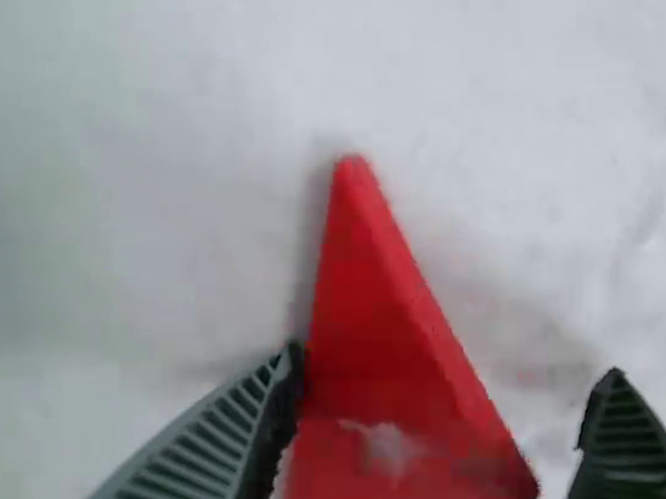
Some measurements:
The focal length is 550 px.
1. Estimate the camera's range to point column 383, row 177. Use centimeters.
9.6
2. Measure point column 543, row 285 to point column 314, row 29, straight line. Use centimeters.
6.3
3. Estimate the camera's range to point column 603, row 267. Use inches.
4.1
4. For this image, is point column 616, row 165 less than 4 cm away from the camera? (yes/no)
No.
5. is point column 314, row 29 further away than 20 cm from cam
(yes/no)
No.
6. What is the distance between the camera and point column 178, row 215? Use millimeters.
98
